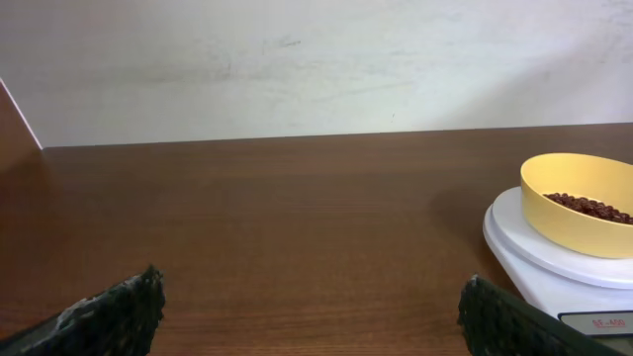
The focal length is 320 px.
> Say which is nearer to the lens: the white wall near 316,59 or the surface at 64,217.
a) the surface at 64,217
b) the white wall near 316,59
a
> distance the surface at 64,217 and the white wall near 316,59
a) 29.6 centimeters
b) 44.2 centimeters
b
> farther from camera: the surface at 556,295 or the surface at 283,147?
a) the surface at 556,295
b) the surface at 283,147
b
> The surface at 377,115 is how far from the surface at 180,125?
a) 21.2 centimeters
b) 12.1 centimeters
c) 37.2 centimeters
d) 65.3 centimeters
c
